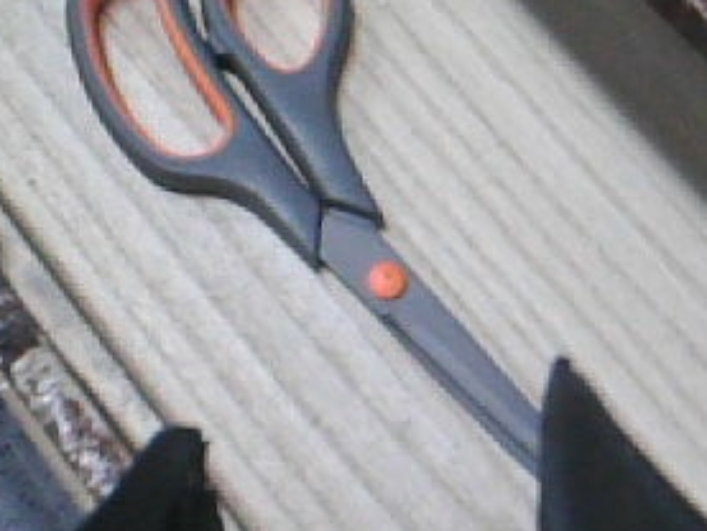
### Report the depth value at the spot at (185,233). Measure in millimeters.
roughly 321 mm

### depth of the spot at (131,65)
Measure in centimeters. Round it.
roughly 34 cm

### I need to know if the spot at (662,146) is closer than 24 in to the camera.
yes

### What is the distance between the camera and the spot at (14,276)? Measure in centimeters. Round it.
roughly 26 cm

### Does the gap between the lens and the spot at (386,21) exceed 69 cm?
no

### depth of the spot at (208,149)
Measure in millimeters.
roughly 328 mm

